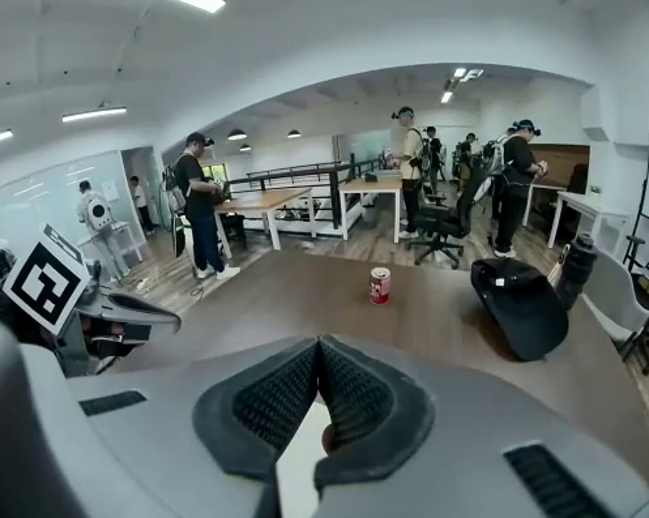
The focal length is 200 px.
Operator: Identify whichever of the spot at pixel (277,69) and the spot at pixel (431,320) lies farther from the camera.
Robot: the spot at pixel (277,69)
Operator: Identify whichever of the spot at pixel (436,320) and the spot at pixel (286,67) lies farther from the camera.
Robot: the spot at pixel (286,67)
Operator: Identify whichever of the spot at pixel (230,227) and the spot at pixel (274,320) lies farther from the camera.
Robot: the spot at pixel (230,227)
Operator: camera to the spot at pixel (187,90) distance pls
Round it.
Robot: around 2.5 m
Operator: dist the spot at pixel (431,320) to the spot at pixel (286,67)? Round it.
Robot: around 3.1 m
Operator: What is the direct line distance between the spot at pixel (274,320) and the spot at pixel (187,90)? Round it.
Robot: around 4.6 m
